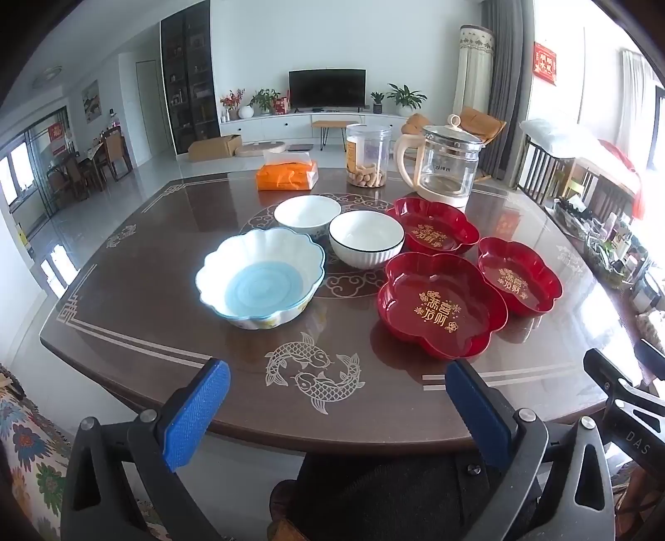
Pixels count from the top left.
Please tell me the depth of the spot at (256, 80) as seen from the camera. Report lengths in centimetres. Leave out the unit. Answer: 217
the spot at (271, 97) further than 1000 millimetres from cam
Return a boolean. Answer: true
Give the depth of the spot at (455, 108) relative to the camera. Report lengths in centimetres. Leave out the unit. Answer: 206
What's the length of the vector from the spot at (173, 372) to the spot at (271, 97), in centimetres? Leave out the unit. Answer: 311
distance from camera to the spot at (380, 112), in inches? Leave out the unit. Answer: 94
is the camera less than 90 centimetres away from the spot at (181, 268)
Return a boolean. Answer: true
